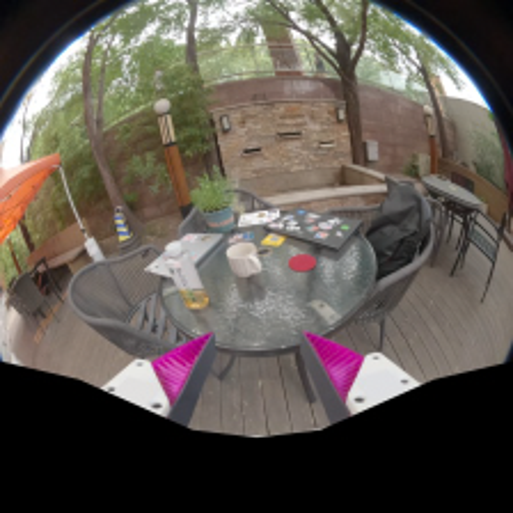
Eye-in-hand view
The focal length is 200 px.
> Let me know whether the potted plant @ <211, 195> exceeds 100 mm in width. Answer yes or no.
yes
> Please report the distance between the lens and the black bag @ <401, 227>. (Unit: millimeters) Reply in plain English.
636 mm or so.
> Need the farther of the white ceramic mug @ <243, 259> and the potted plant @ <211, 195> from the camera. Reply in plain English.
The potted plant lies farther out.
